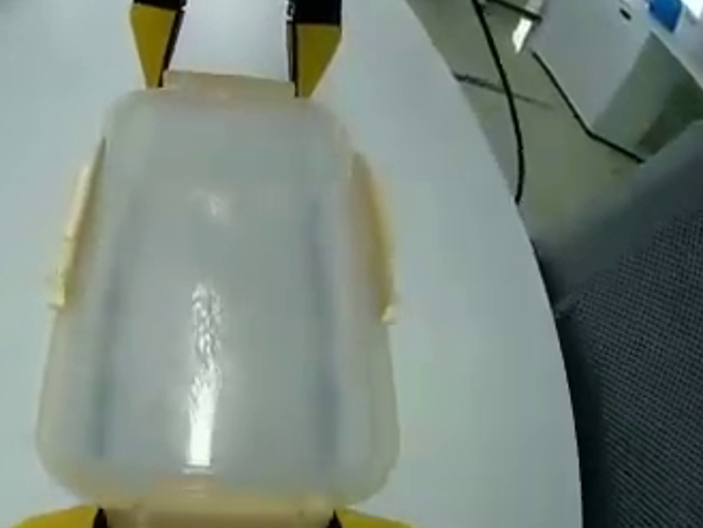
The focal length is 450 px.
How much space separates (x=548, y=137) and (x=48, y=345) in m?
2.39

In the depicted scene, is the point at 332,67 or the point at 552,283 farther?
the point at 332,67

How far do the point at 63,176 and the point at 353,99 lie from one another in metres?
0.22

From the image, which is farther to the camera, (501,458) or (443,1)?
(443,1)

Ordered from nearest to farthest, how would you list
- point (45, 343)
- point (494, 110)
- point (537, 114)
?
point (45, 343) → point (494, 110) → point (537, 114)

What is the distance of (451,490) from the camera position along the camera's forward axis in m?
0.20

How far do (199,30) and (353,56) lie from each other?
0.14 meters

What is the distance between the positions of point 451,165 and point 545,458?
20.8 cm

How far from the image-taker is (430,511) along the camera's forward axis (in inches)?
7.58

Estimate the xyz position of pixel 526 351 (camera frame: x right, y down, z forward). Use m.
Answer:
(0.110, 0.050, 0.260)

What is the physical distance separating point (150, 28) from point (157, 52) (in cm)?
1.2

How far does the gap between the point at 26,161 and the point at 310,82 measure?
184mm

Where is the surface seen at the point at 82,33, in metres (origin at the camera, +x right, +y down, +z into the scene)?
(-0.219, -0.213, 0.310)

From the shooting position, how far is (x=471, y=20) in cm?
269.4

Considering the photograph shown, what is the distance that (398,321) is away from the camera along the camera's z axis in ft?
0.79

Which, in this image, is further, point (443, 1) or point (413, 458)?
point (443, 1)

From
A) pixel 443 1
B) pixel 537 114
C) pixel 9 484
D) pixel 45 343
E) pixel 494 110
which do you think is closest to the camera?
pixel 9 484

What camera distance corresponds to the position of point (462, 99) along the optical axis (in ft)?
1.28

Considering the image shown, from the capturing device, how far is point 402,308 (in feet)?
0.81

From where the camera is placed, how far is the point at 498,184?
1.104 ft

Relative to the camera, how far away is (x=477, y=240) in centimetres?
29.5

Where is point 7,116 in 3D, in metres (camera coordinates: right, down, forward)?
(-0.232, -0.113, 0.239)

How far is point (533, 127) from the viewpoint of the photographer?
2.12m
